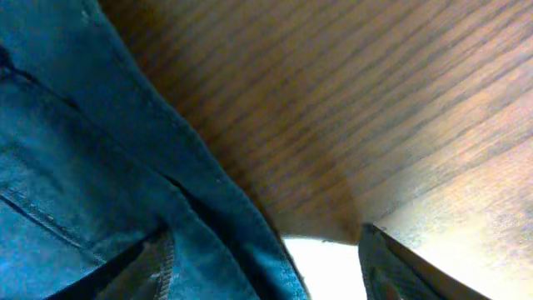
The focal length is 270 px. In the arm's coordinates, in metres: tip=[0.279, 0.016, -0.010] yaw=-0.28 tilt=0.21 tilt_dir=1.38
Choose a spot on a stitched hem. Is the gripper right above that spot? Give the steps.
Stitched hem: pixel (191, 207)
Where the gripper would land: (263, 247)
Offset right in the image ~ -0.024 m
Offset up in the image ~ 0.016 m
Image right, in the arm's axes = (cos(yaw), sin(yaw)) = (cos(-0.28), sin(-0.28)) = (0.961, -0.276)
Image up, in the arm's axes = (-sin(yaw), cos(yaw)) = (0.276, 0.961)
Move = offset right * image right + offset up * image up = -0.024 * (0.961, -0.276) + 0.016 * (0.276, 0.961) = (-0.019, 0.022) m
Target = tip + move = (0.279, 0.016) + (-0.019, 0.022) = (0.260, 0.038) m
Distance to move = sqrt((-0.019)**2 + 0.022**2) = 0.029 m
Lined up (within 0.02 m)? 0.029 >= 0.02, so no
